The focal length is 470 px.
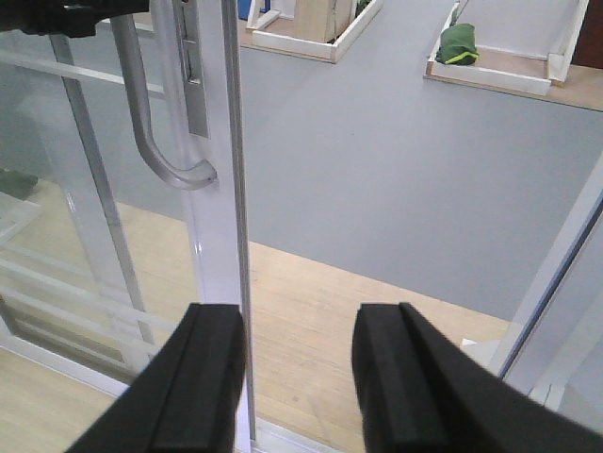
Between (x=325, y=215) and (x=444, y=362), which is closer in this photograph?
(x=444, y=362)

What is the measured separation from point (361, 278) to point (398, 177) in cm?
60.5

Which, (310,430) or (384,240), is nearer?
(310,430)

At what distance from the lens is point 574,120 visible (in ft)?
7.485

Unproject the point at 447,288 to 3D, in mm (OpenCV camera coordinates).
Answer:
(450, 234, 1447)

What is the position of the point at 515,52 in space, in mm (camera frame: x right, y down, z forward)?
(1323, -990, 2905)

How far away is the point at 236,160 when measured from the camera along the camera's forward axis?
0.527 metres

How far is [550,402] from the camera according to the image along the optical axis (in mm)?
558

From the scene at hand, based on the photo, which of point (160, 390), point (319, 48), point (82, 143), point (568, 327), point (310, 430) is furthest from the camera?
point (319, 48)

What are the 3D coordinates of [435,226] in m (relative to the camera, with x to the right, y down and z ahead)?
(0.478, 0.048, 1.666)

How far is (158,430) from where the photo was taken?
7.5cm

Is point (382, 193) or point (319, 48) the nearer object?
point (382, 193)

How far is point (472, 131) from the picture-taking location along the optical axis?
85.61 inches

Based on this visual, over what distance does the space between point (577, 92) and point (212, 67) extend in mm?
2634

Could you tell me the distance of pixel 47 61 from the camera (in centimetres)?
56.9

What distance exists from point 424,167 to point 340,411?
3.784ft

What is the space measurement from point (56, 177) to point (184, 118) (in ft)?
1.076

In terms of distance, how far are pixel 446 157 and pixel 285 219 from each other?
80.7cm

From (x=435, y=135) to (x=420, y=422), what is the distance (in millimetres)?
2170

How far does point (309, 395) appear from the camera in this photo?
3.616ft

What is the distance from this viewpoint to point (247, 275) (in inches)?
25.95

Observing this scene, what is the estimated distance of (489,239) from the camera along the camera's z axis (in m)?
1.630

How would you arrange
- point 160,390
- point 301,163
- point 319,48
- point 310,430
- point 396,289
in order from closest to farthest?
point 160,390, point 310,430, point 396,289, point 301,163, point 319,48
